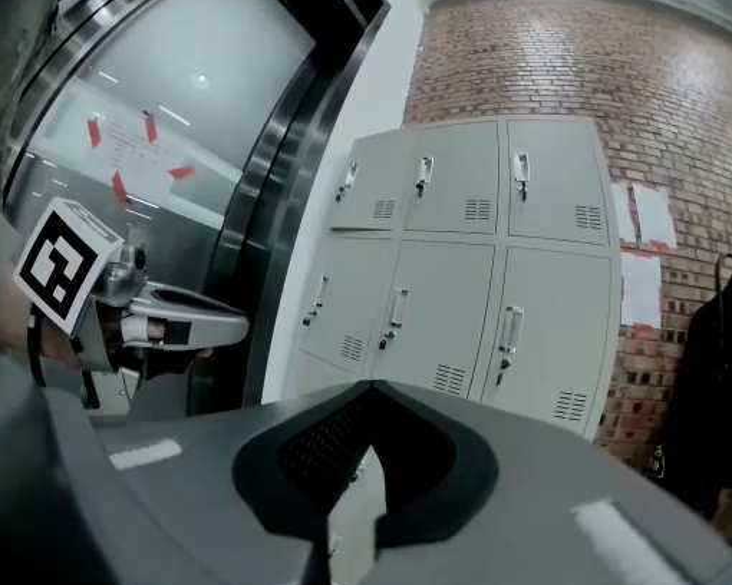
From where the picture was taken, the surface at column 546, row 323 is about 398 mm away.
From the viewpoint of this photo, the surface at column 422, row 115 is 1263 mm away.
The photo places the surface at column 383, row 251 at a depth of 674 mm.
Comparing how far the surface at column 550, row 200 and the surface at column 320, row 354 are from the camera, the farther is the surface at column 320, row 354.
